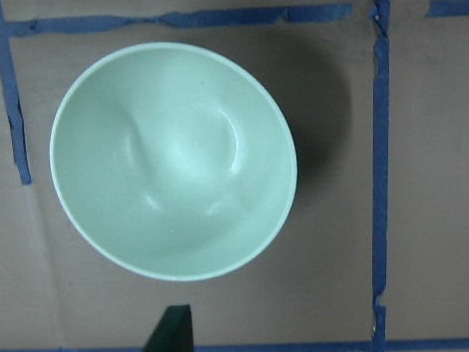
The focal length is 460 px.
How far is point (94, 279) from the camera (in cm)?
33.2
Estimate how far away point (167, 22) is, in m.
0.281
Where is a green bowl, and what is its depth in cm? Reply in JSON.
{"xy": [176, 163], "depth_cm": 30.1}
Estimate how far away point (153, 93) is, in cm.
28.4
